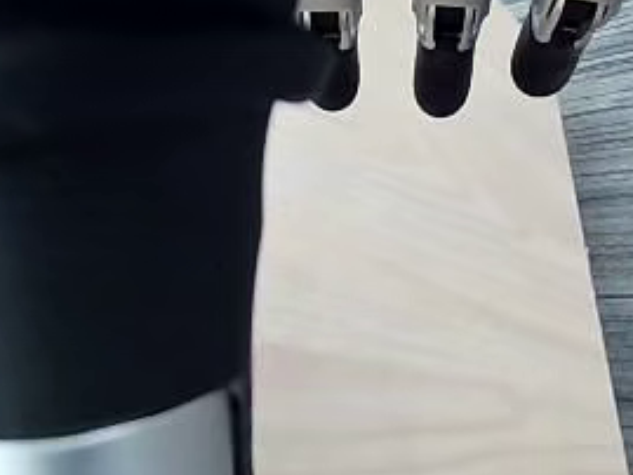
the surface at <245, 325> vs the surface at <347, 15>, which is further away The surface at <347, 15>.
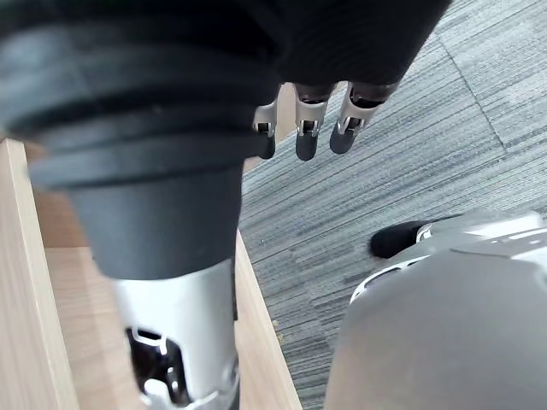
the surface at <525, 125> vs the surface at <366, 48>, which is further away The surface at <525, 125>.
